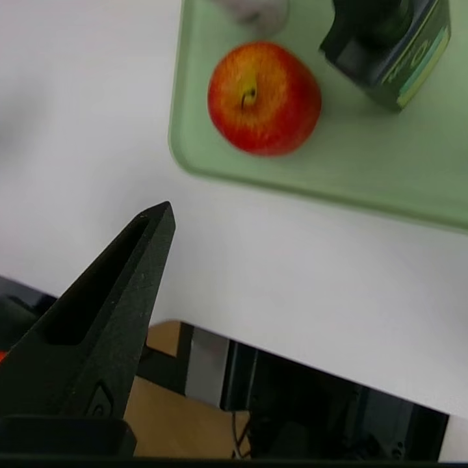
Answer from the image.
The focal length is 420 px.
- How wide does the round red-and-yellow apple measure (meters)?
- Just about 0.080 m.
- Please report the distance between the lens and the pale green plastic tray. Measure in meters.
- About 0.313 m from the camera.
- Tell me how far into the scene the round red-and-yellow apple sits, measured from the camera. Measure in meters.
- I'd say 0.282 m.
